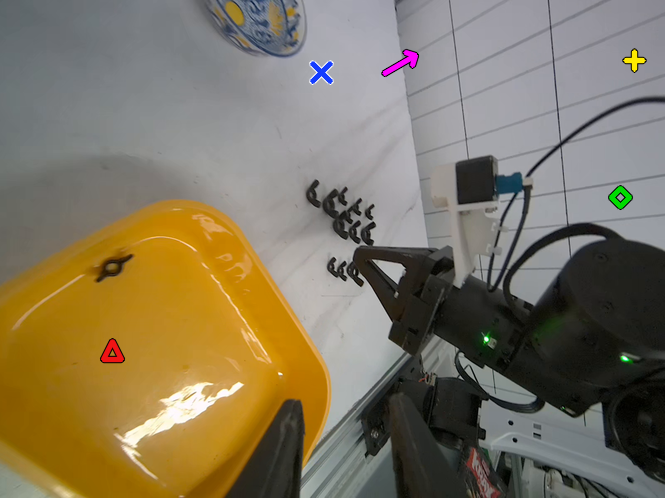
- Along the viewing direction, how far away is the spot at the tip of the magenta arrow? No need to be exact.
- about 61 cm
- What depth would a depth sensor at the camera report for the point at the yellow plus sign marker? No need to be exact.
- about 41 cm
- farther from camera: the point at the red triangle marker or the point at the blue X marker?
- the point at the blue X marker
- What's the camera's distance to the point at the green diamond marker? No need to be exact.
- about 45 cm
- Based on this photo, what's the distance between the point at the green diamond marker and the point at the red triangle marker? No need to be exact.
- about 70 cm
